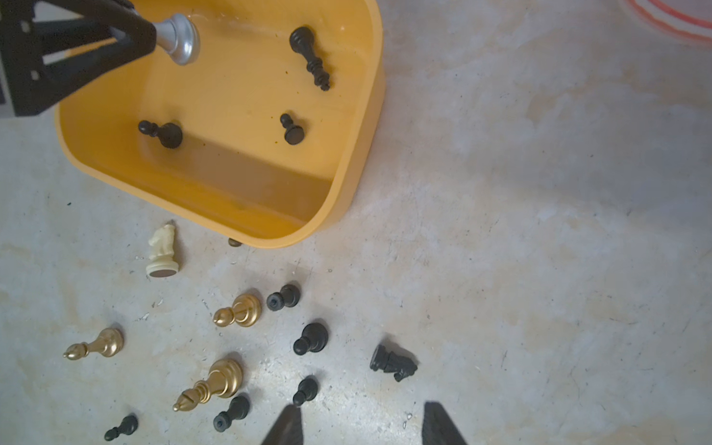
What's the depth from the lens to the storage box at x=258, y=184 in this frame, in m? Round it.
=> 0.27
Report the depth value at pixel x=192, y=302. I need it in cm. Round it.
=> 29
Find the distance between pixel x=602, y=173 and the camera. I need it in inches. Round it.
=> 8
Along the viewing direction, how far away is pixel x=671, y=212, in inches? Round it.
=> 8
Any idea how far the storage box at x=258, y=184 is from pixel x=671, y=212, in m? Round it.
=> 0.29
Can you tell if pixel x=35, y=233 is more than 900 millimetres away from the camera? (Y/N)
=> N
